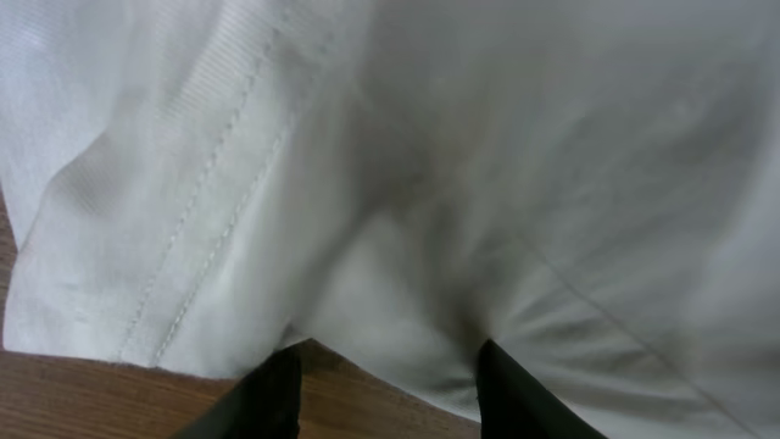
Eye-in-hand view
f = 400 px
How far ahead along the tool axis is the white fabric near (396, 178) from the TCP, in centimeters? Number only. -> 0.7
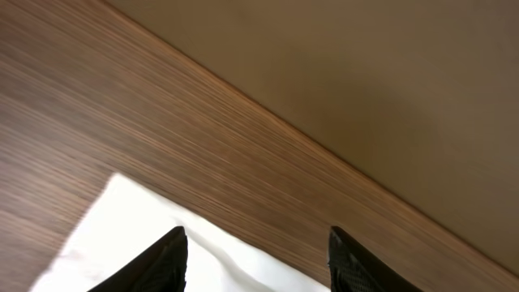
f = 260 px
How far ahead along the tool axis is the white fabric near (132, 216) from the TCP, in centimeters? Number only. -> 9.1
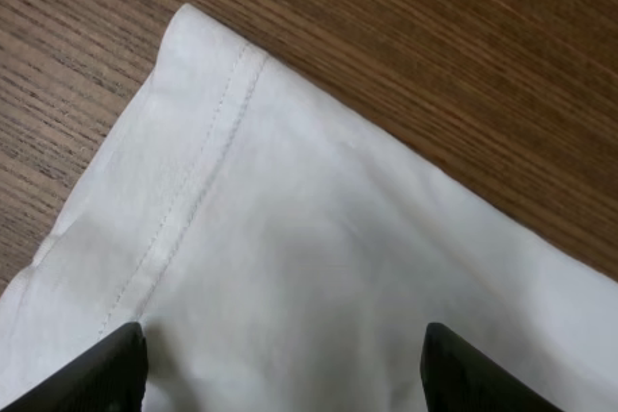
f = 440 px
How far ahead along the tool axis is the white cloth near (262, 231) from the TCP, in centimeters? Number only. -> 2.7
